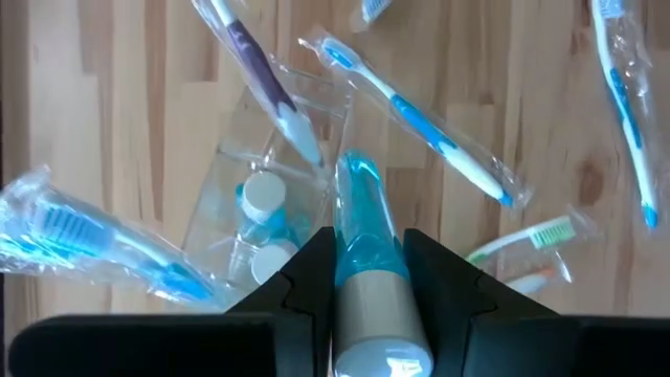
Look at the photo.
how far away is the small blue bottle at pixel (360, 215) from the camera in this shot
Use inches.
I'd estimate 4.2 inches.
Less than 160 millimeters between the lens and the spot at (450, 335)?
Yes
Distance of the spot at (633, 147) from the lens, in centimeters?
About 24.2 centimeters from the camera.
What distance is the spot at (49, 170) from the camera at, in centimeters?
I'd say 27.7 centimeters.
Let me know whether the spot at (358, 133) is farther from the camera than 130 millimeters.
Yes
